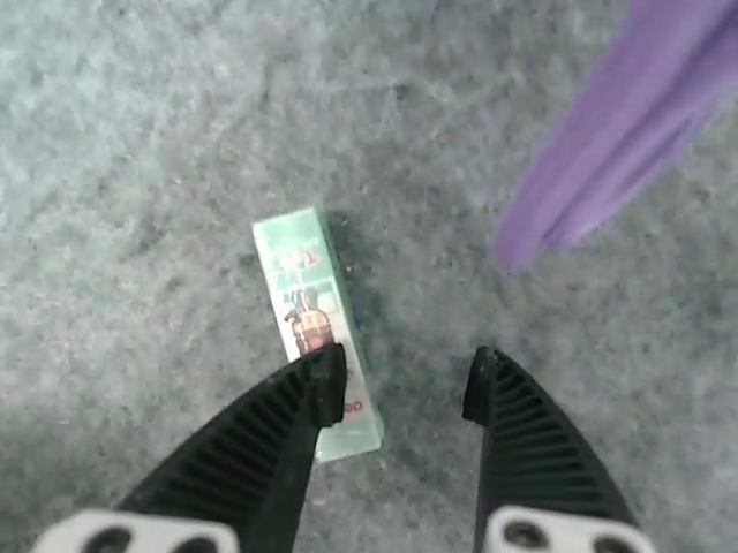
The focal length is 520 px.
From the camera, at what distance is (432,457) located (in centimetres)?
13.4

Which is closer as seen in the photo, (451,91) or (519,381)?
(519,381)

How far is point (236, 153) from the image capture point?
5.47 inches

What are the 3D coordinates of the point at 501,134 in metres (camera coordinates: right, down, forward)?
(0.031, -0.037, 0.134)

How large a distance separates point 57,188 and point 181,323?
5.1 cm

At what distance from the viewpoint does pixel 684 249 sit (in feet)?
0.43

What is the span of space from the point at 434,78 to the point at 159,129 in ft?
0.24

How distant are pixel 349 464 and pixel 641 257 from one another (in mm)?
91

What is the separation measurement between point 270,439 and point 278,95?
89 millimetres

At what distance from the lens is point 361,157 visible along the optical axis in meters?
0.14

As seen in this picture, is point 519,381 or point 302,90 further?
point 302,90

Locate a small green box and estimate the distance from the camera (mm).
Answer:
(314, 328), 125 mm

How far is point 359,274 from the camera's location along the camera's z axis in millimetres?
136

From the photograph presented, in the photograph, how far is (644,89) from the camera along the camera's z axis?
13.0cm

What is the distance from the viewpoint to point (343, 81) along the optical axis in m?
0.14

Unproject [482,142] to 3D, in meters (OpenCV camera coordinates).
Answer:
(0.026, -0.035, 0.134)

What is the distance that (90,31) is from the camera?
14.2 cm
